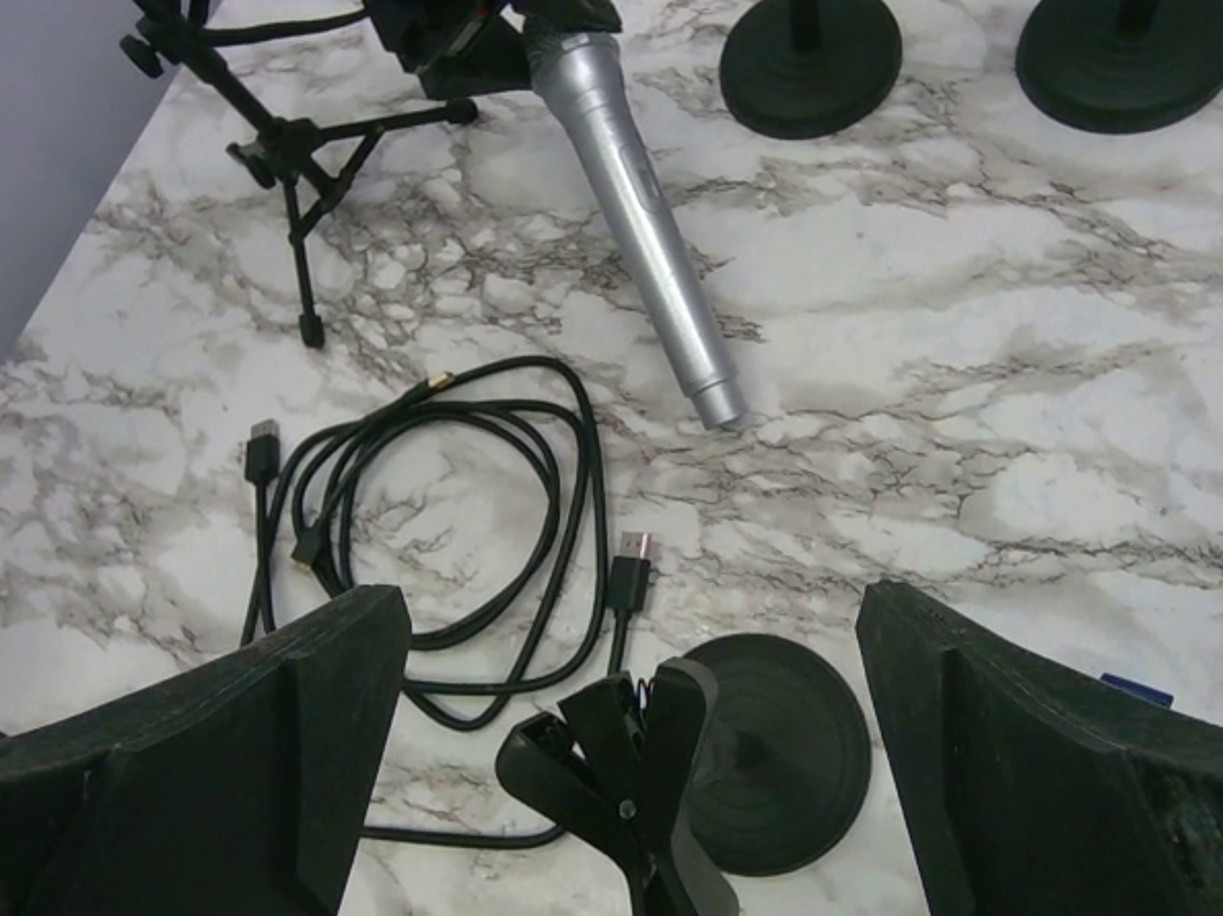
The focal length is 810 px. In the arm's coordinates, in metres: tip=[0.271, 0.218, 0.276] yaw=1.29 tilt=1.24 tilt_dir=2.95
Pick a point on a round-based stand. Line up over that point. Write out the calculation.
Round-based stand: at (1108, 66)
Spot straight below the gripper: (784, 722)
Error right in the picture ≈ 0.197 m
Error up in the picture ≈ 0.332 m
Picture right, in the arm's axes = (cos(yaw), sin(yaw)) = (cos(1.29), sin(1.29)) = (0.277, 0.961)
Picture up, in the arm's axes = (-sin(yaw), cos(yaw)) = (-0.961, 0.277)
Move = error right × picture right + error up × picture up = 0.197 × (0.277, 0.961) + 0.332 × (-0.961, 0.277) = (-0.264, 0.281) m
New position = tip + move = (0.271, 0.218) + (-0.264, 0.281) = (0.007, 0.499) m
Distance to move = √((-0.264)² + 0.281²) = 0.386 m
Lined up before the move (within 0.02 m)? 0.386 ≥ 0.02, so no
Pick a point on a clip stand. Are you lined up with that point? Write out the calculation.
Clip stand: at (808, 66)
Spot straight below the gripper: (784, 722)
Error right in the picture ≈ 0.040 m
Error up in the picture ≈ 0.374 m
Picture right, in the arm's axes = (cos(yaw), sin(yaw)) = (cos(1.29), sin(1.29)) = (0.277, 0.961)
Picture up, in the arm's axes = (-sin(yaw), cos(yaw)) = (-0.961, 0.277)
Move = error right × picture right + error up × picture up = 0.040 × (0.277, 0.961) + 0.374 × (-0.961, 0.277) = (-0.348, 0.142) m
New position = tip + move = (0.271, 0.218) + (-0.348, 0.142) = (-0.077, 0.360) m
Distance to move = √((-0.348)² + 0.142²) = 0.376 m
Lined up (within 0.02 m)? 0.376 ≥ 0.02, so no
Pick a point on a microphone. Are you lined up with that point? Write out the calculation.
Microphone: at (579, 83)
Spot straight below the gripper: (784, 722)
Error right in the picture ≈ -0.067 m
Error up in the picture ≈ 0.291 m
Picture right, in the arm's axes = (cos(yaw), sin(yaw)) = (cos(1.29), sin(1.29)) = (0.277, 0.961)
Picture up, in the arm's axes = (-sin(yaw), cos(yaw)) = (-0.961, 0.277)
Move = error right × picture right + error up × picture up = -0.067 × (0.277, 0.961) + 0.291 × (-0.961, 0.277) = (-0.298, 0.016) m
New position = tip + move = (0.271, 0.218) + (-0.298, 0.016) = (-0.027, 0.234) m
Distance to move = √((-0.298)² + 0.016²) = 0.298 m
Lined up (within 0.02 m)? 0.298 ≥ 0.02, so no
